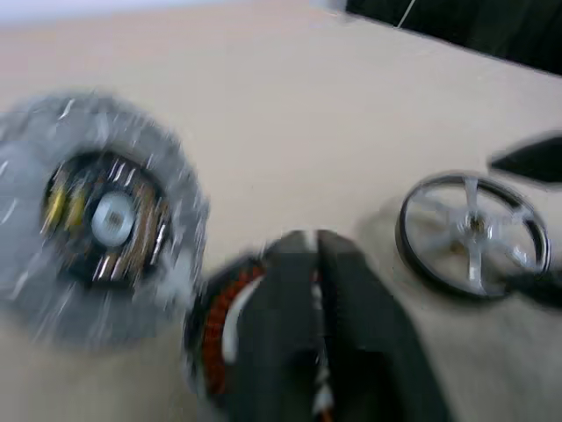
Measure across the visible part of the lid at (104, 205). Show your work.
Physical size ≈ 9.5 cm
Edges: (104, 95), (104, 346)
Size in the image = 346 - 95 = 251 px
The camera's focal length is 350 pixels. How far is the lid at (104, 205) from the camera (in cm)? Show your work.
Depth = focal length · physical size / size in the image = 350 · 9.5 / 251 = 13.2 cm
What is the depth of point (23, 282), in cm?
10.0
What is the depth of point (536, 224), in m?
0.207
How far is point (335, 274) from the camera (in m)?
0.073
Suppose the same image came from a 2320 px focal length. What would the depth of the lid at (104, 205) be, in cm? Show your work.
Depth = focal length · physical size / size in the image = 2320 · 9.5 / 251 = 87.8 cm
